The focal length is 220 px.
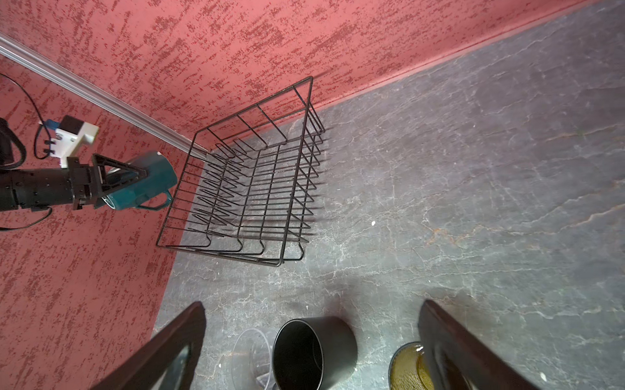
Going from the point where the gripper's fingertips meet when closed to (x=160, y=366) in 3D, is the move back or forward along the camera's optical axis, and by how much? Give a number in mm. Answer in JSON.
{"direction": "back", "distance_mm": 26}

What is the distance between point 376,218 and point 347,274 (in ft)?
0.333

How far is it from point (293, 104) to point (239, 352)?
1.818 feet

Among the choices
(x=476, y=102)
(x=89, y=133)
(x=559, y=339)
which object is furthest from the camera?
(x=89, y=133)

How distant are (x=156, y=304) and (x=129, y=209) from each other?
0.993ft

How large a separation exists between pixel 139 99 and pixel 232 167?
0.328 metres

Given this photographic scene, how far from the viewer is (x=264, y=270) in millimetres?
482

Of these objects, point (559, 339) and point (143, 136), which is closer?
point (559, 339)

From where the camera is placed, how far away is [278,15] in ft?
1.285

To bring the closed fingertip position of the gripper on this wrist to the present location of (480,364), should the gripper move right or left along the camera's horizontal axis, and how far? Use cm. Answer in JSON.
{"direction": "right", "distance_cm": 4.9}

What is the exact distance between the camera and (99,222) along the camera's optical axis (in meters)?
0.625

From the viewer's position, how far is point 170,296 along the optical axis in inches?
25.99

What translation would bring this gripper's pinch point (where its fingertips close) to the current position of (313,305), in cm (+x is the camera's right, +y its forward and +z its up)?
(0.8, 29.3, -13.8)

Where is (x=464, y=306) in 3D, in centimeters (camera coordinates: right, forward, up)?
(19.5, 27.3, -13.5)

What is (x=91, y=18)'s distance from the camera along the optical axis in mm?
440

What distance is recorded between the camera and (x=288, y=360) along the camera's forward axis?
307 mm

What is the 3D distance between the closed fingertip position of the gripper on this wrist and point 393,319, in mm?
275

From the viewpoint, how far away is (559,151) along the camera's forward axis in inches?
10.67

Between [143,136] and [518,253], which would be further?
[143,136]

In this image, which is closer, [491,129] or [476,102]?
[491,129]

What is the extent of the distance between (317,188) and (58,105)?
0.728m

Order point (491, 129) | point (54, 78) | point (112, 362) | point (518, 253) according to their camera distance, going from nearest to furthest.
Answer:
point (518, 253), point (491, 129), point (54, 78), point (112, 362)

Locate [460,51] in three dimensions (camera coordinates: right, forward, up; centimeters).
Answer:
(27.2, 39.2, 23.3)

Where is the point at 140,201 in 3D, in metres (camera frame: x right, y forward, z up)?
(-0.323, 0.420, -0.018)

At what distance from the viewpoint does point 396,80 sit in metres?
0.452

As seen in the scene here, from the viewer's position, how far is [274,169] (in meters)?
0.556

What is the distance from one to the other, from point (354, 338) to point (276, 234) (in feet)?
0.815
